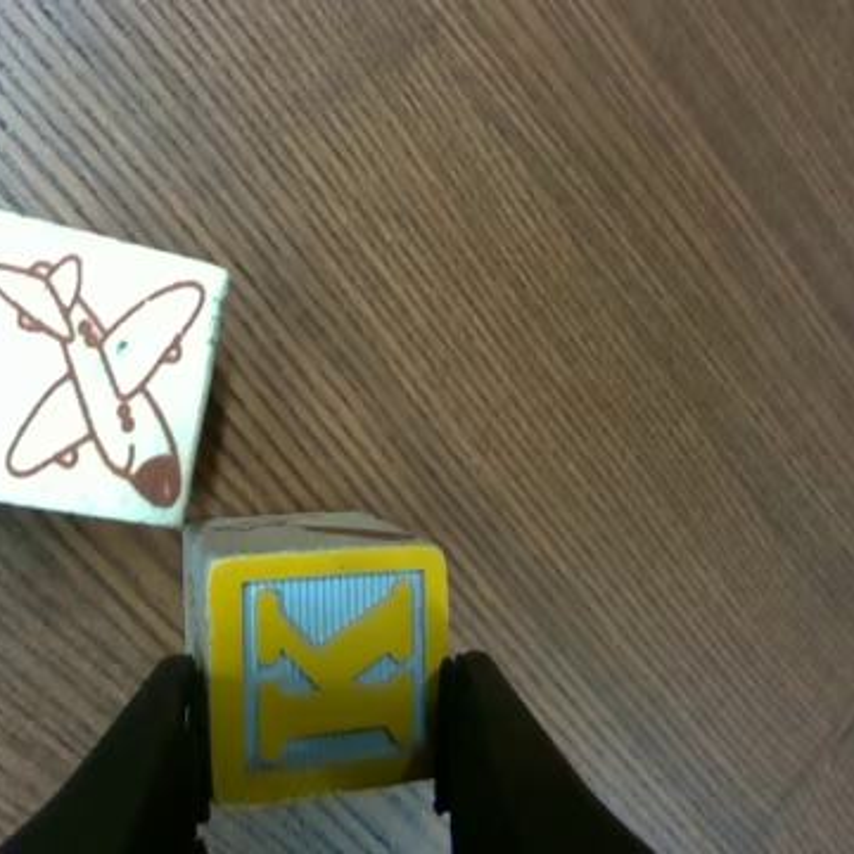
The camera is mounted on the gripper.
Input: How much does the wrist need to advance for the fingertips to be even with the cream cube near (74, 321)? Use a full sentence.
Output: In the pointing direction, the distance still to close between the jaws and the cream cube near (74, 321) is 0.3 inches.
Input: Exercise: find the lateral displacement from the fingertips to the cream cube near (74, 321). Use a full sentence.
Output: The lateral move that lines the hand up with the cream cube near (74, 321) is 1.0 inches to the left.
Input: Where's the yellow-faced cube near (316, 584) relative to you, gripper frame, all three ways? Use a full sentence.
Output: The three-part move needed to put the fingertips on the yellow-faced cube near (316, 584) is 0.0 inches to the left, 0.7 inches up and 0.0 inches forward.
